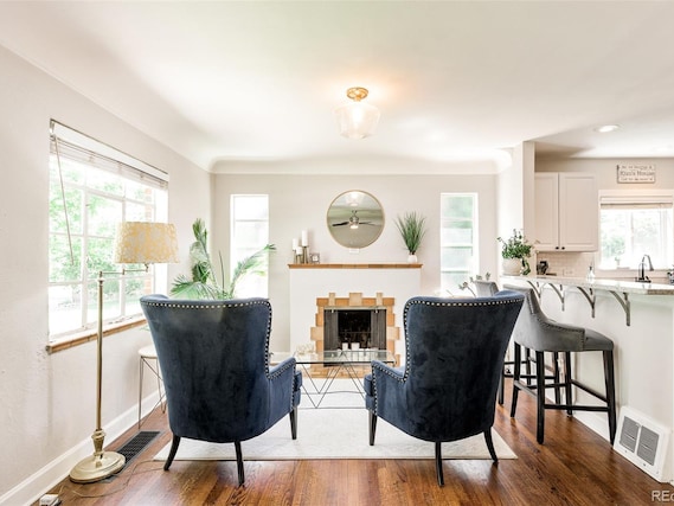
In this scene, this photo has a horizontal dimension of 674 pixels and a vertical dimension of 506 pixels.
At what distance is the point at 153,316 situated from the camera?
1985 mm

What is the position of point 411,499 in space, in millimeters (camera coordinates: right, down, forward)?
(397, 1300, 1873)

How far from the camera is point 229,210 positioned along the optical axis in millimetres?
4734

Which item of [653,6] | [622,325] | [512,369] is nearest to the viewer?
[653,6]

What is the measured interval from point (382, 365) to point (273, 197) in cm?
312

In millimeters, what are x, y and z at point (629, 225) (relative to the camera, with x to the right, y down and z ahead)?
(3653, -340, 4322)

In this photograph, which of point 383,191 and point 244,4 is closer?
point 244,4

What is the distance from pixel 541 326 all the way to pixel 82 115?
3397mm

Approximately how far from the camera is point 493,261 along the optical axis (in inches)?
181

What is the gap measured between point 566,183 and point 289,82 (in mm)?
3259

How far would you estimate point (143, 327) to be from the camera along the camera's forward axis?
9.60ft

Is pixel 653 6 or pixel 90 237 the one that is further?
pixel 90 237

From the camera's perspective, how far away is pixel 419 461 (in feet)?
7.32

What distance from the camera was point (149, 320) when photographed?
2.03 meters

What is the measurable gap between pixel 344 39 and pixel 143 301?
1.82m

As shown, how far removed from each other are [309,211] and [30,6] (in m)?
3.25

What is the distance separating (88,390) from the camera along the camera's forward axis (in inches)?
94.9

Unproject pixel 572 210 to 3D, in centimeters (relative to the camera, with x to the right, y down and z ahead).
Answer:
(266, -48, 393)

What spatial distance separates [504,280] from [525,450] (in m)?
2.16

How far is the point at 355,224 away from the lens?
469 cm

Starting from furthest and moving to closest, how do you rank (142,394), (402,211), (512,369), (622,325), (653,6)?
(402,211) > (512,369) > (142,394) > (622,325) > (653,6)

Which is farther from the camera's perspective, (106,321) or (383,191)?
(383,191)

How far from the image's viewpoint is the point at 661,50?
2.05 meters
